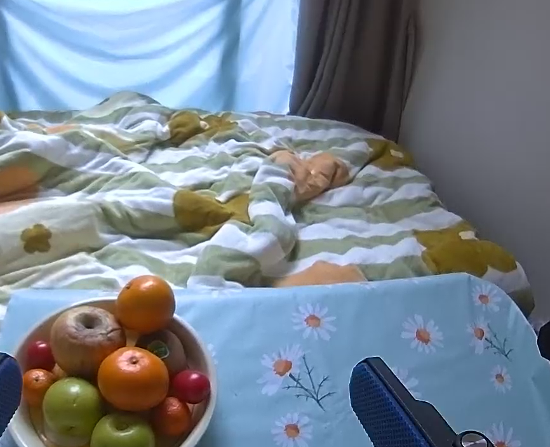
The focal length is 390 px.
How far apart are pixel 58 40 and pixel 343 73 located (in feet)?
3.63

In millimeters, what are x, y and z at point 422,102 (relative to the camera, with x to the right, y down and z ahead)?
(572, -451, 1363)

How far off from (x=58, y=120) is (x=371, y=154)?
3.387ft

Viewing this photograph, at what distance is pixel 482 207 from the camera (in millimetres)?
1100

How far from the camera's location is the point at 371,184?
3.557ft

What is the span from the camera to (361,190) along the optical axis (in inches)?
41.47

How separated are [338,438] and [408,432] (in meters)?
0.30

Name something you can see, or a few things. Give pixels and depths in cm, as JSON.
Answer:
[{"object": "white fruit bowl", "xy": [191, 440], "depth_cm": 27.3}]

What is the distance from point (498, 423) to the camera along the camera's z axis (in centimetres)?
36.2

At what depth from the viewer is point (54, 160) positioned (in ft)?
2.72

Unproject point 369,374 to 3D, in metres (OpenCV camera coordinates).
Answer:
(0.028, 0.041, 0.103)

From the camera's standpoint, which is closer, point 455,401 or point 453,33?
point 455,401

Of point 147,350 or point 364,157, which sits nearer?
point 147,350

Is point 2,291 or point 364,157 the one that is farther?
point 364,157

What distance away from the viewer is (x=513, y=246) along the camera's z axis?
0.98 m

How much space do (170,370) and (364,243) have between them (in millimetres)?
623

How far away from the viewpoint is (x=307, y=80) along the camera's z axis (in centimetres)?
148.6

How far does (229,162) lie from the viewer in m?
1.07
